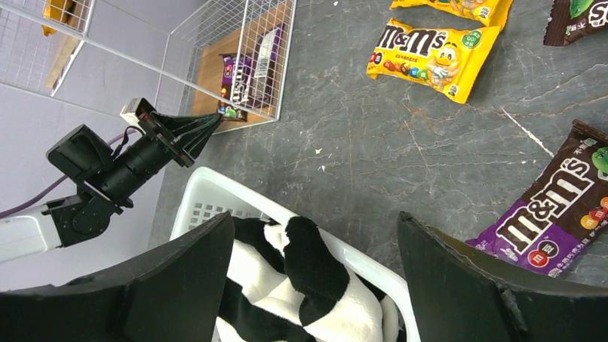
the purple packet located at <581, 195> forward offset from fingertips along the tool axis (inches): 1.6
the purple packet located at <581, 195> L/R of the fingertips: right
